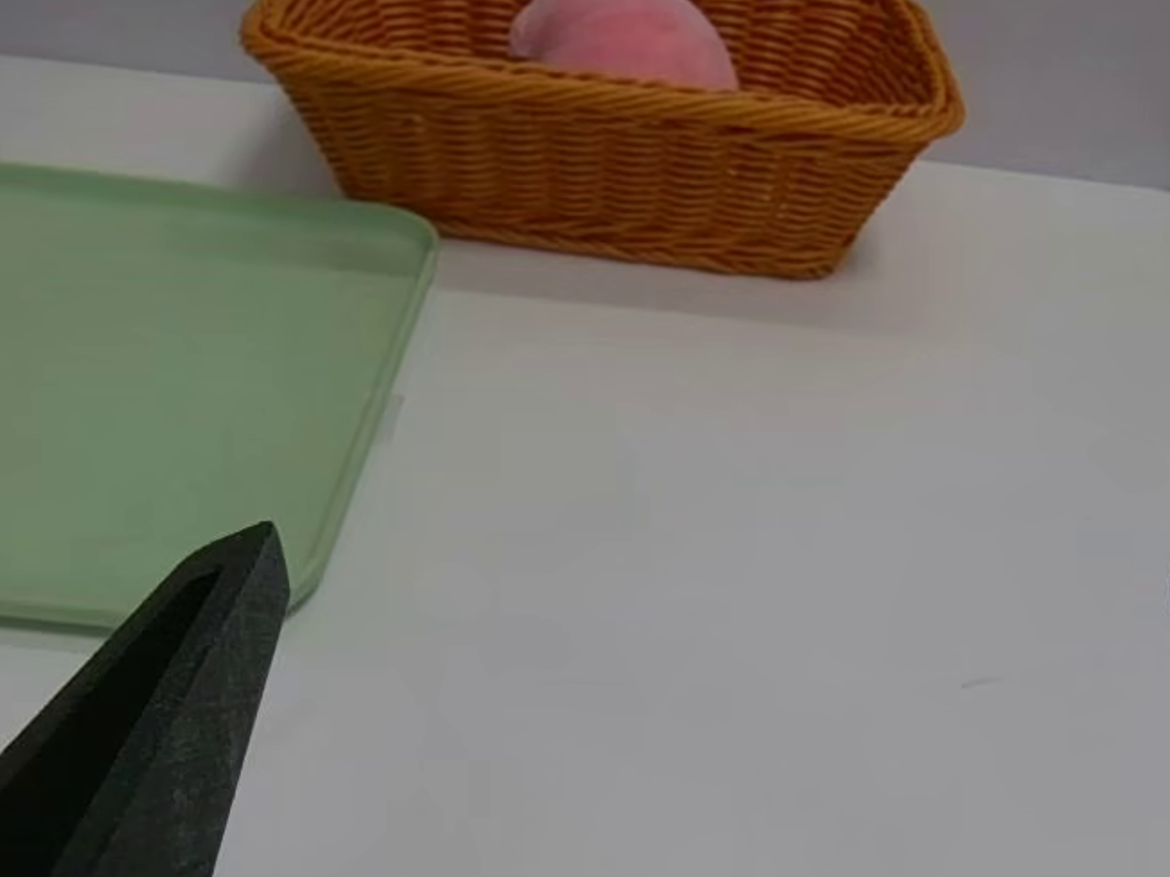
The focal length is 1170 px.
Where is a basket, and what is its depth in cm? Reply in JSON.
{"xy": [549, 159], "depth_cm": 47.4}
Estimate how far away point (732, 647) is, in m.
0.347
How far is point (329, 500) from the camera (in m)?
0.376
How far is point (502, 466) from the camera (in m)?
0.401
